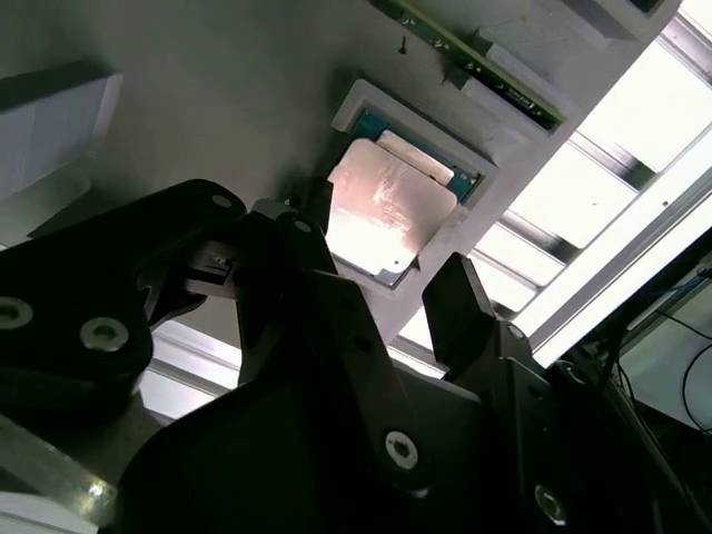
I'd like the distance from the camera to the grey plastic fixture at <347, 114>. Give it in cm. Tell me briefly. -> 13.9 centimeters or so.
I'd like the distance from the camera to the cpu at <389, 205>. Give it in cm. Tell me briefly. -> 15.1 centimeters or so.
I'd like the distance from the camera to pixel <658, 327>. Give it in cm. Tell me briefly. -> 108.0 centimeters or so.
